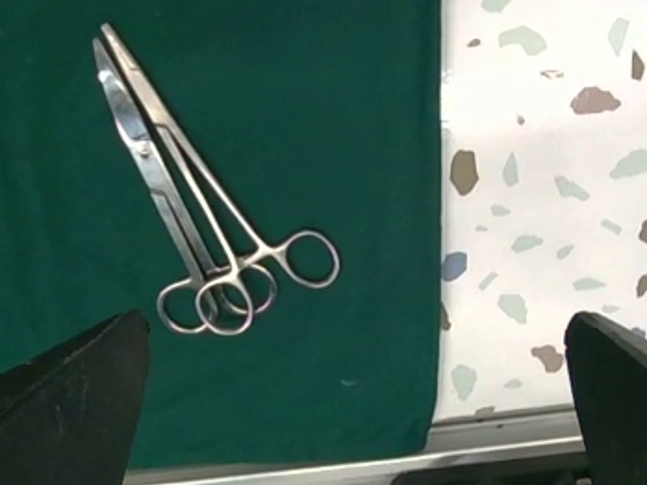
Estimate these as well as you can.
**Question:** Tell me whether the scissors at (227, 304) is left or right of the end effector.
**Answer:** left

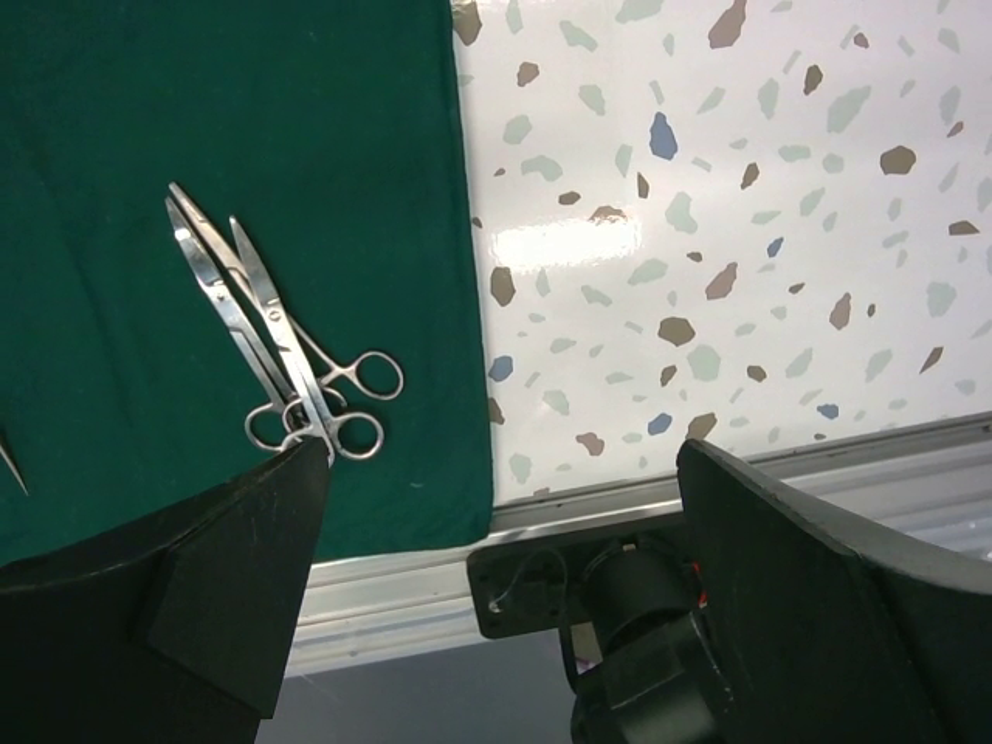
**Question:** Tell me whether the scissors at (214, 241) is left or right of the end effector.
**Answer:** left

